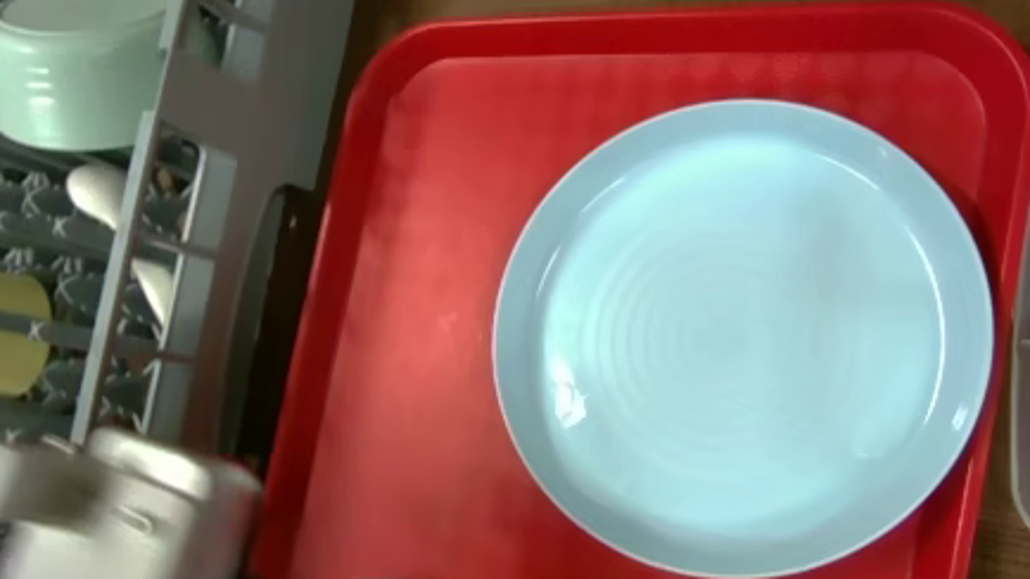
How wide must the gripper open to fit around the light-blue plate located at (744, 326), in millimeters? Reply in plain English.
The breadth of the light-blue plate located at (744, 326) is about 186 millimeters.
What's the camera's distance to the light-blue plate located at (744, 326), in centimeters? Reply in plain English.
The light-blue plate located at (744, 326) lies at roughly 30.7 centimeters from the camera.
